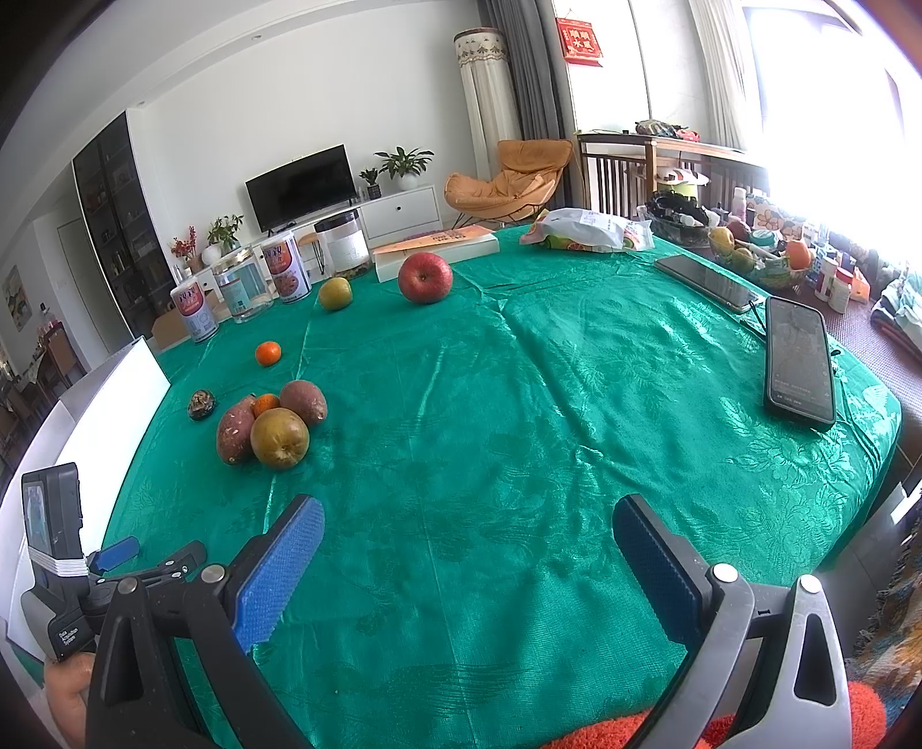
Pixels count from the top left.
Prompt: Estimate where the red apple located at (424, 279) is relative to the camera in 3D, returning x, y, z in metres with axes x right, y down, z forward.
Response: (-0.051, -0.142, 0.414)

